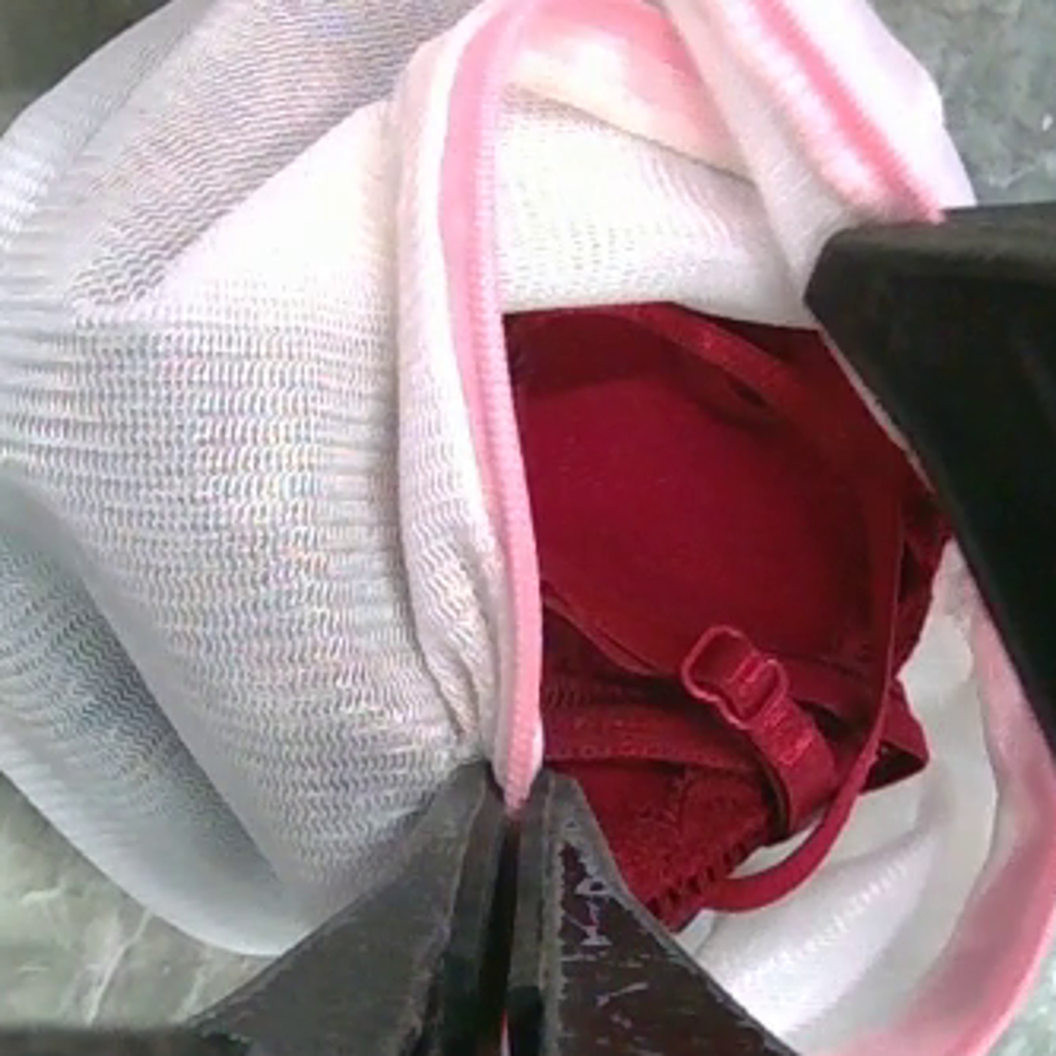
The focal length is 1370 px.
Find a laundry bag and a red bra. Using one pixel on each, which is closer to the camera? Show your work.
Laundry bag: at (391, 153), depth ≈ 14.7 cm
Red bra: at (727, 499), depth ≈ 17.8 cm
Depths: 14.7 < 17.8
Answer: laundry bag
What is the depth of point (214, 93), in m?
0.158
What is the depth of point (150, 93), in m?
0.163
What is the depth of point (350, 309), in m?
0.138
